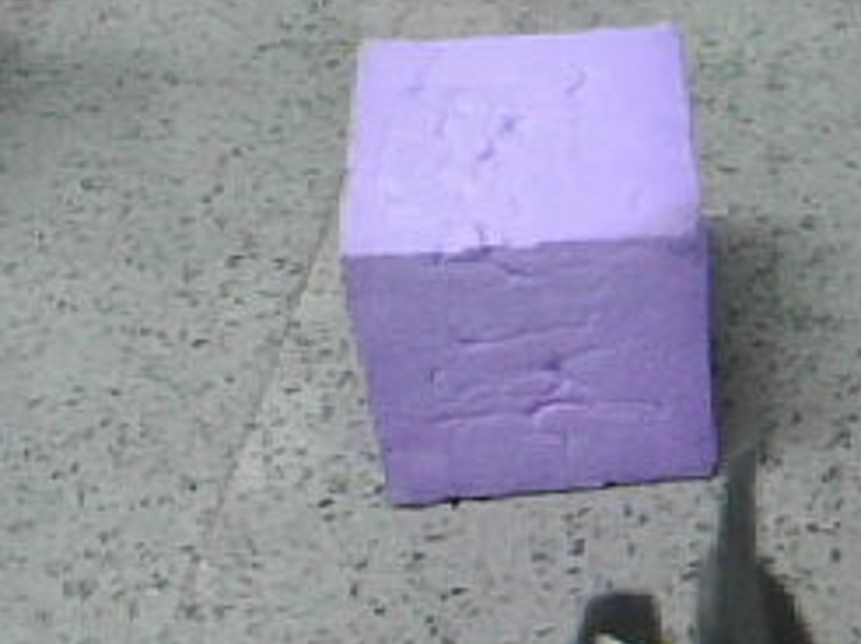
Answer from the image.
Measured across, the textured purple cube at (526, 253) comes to 5.7 cm.
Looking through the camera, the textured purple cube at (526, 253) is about 27.0 cm away.
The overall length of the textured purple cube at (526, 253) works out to 8.0 cm.
